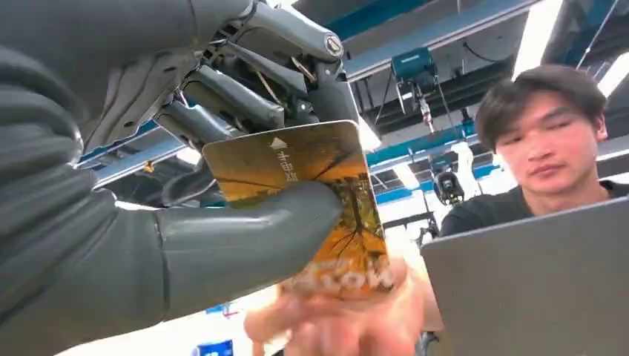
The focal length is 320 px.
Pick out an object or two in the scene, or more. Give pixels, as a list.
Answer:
- card [326, 156]

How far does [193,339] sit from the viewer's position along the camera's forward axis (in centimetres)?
56.0

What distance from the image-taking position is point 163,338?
53.2 centimetres
